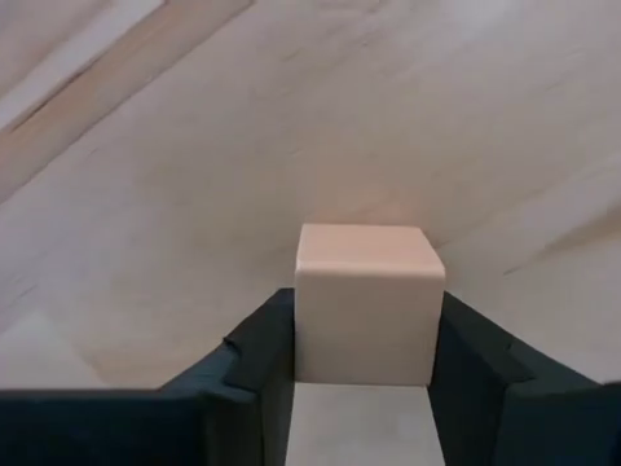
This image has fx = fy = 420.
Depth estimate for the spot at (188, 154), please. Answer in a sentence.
The spot at (188, 154) is at a depth of 4.4 in.
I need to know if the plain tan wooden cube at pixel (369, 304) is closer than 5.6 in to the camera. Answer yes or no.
Yes.
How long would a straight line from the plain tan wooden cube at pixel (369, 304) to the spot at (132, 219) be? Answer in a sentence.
A string stretched from the plain tan wooden cube at pixel (369, 304) to the spot at (132, 219) would measure 2.8 in.
